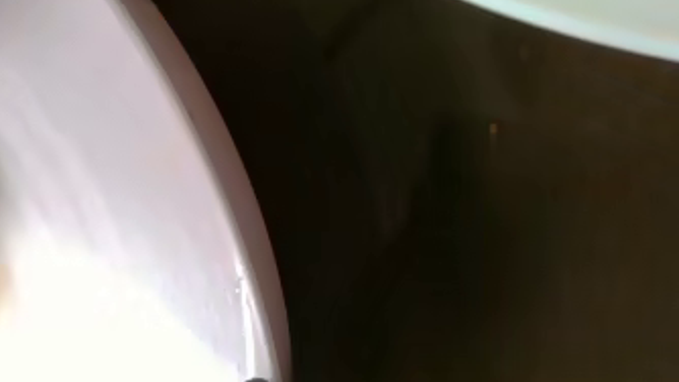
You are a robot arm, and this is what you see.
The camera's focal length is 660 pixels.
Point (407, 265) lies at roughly 9.7 centimeters from the camera.
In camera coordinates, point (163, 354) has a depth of 10.8 centimeters.
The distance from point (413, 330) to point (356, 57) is 4.1 centimeters.
